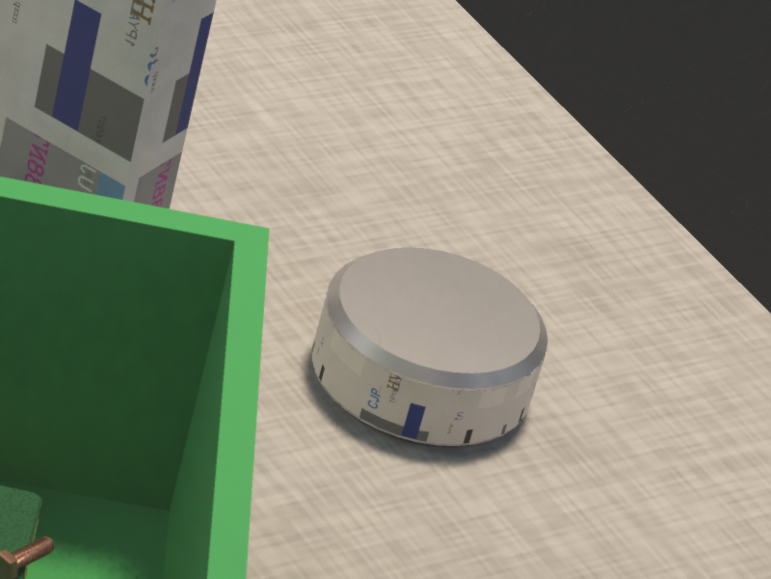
Prompt: What depth does the camera see the spot at pixel (49, 242) at?
Response: Its depth is about 1.08 meters.

Prompt: What depth does the camera see the bolt seen at (23, 557) at?
Response: Its depth is about 1.04 meters.

Prompt: What depth does the camera see the spot at pixel (765, 58) at?
Response: Its depth is about 2.99 meters.

